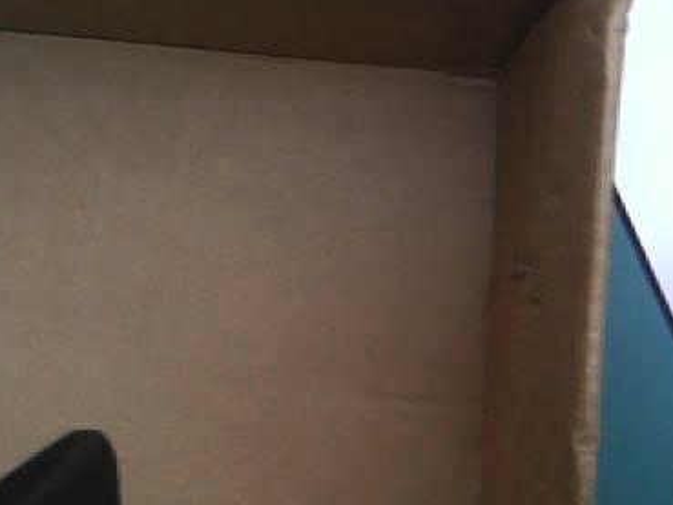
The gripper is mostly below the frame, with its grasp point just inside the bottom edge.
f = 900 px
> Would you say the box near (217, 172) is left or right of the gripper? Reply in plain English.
Left, as far as I can tell.
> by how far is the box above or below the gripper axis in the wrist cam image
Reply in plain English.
About 0.4 centimeters up.
